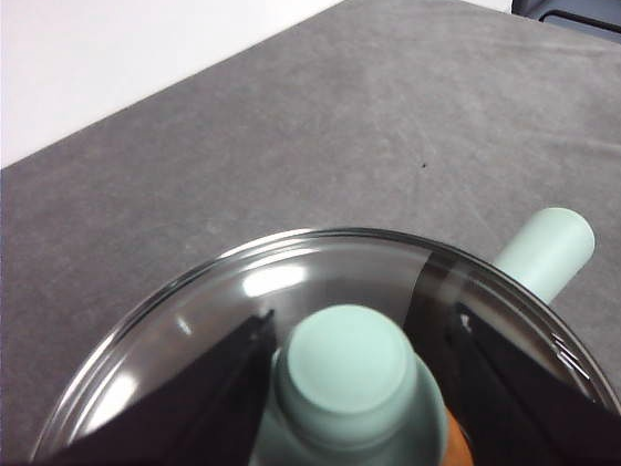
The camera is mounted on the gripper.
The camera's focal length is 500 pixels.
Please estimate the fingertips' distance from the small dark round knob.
This photo doesn't show any small dark round knob.
Could you estimate how far the mint-green knob is from the fingertips of the gripper?
Around 1.5 centimeters
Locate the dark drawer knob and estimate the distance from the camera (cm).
I can't tell, because I don't see any dark drawer knob.
